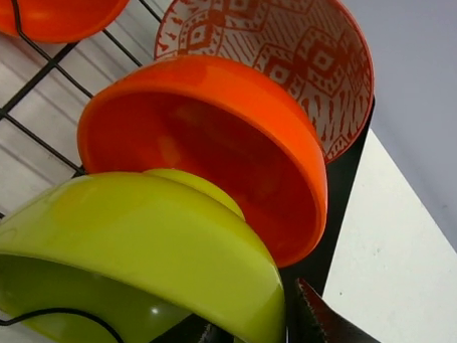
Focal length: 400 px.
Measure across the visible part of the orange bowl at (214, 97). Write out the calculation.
True size ≈ 8.8 cm
Edges: (107, 88), (326, 197)
Size in pixels = √((326 - 107)² + (197 - 88)²) = 245 px
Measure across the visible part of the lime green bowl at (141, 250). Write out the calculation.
True size ≈ 8.5 cm
Edges: (14, 213), (284, 312)
Size in pixels = √((284 - 14)² + (312 - 213)²) = 288 px
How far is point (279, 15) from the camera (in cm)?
19.9
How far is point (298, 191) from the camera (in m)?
0.167
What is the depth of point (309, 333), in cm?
10.1
